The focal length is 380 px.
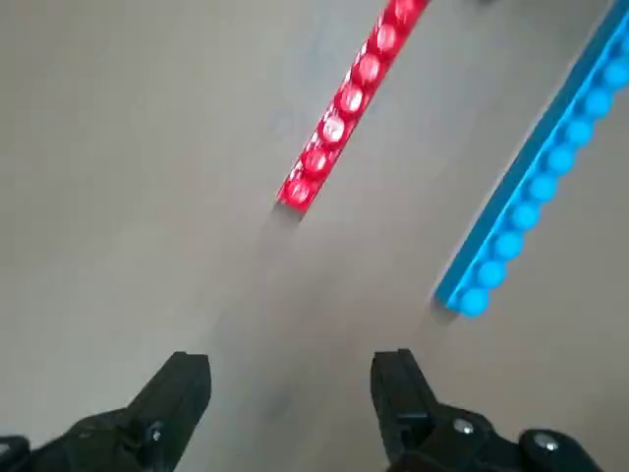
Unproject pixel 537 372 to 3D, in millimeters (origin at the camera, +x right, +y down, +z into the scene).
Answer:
(240, 144, 412)

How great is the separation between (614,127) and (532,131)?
0.09 metres

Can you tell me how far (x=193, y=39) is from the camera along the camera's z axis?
0.36m

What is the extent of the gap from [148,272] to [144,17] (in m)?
0.25

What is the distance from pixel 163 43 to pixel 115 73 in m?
0.05

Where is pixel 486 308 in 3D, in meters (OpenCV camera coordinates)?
(0.179, 0.072, 0.402)

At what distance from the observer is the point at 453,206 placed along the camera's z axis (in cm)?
39.2

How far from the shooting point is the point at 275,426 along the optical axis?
40.1cm

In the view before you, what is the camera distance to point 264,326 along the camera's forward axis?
39.2 centimetres

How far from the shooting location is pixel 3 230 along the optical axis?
1.206ft

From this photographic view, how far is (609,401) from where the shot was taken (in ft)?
1.38

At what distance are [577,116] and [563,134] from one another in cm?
2.2

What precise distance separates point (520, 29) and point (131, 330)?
1.631 feet

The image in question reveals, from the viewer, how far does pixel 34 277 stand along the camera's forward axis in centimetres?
37.4

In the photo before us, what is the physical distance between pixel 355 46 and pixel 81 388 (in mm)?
442

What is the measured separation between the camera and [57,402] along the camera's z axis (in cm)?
38.5

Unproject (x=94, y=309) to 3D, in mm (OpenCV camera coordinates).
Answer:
(-224, 70, 380)

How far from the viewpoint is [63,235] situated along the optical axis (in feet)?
1.22
